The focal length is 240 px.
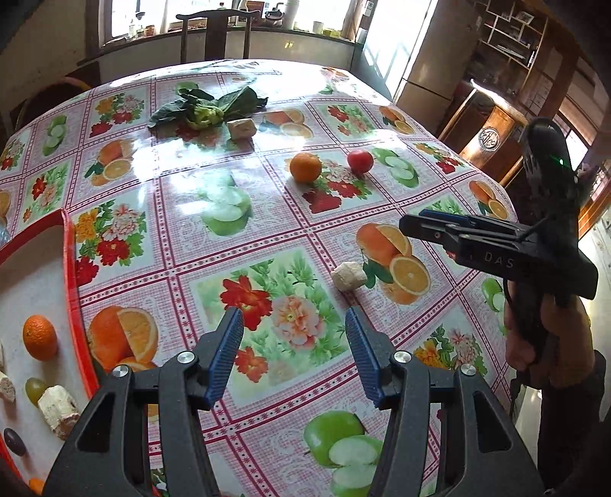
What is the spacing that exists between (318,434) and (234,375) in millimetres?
70

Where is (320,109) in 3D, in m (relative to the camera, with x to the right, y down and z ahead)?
(0.045, -0.240, 0.348)

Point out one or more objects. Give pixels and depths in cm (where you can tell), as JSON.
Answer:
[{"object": "cabinet", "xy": [512, 35]}, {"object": "grape", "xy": [34, 388]}, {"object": "red tray", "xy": [73, 279]}, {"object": "pale chunk", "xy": [346, 276], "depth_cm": 17.0}, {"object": "floral tablecloth", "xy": [237, 237], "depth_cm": 19.6}, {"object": "leafy greens", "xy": [206, 109], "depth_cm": 25.0}]

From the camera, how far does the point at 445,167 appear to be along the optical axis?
0.311 meters

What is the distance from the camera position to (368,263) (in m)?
0.206

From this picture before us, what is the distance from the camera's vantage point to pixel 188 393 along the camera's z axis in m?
0.060

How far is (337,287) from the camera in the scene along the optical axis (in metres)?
0.179

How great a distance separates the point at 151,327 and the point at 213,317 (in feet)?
0.160

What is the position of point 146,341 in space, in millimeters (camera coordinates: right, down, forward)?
(-103, 64, 133)

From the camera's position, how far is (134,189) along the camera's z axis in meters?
0.202

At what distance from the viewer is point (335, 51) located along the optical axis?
4.046ft

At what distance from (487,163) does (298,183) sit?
0.897 m

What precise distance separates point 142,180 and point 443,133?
3.679ft

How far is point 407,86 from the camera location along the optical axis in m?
1.040

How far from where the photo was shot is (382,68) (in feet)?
3.715

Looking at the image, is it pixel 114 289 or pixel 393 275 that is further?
pixel 393 275

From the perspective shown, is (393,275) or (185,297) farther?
(393,275)

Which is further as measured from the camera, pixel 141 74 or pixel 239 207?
pixel 141 74
